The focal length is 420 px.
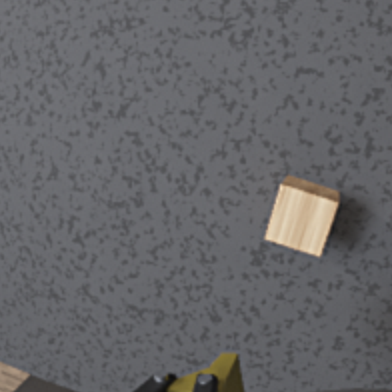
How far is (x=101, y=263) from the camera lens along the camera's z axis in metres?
0.271

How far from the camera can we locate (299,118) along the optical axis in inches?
8.34

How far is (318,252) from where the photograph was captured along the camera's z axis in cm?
19.4

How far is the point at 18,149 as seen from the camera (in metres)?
0.275

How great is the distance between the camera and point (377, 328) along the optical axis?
222mm

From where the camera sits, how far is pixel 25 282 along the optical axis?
0.299 m
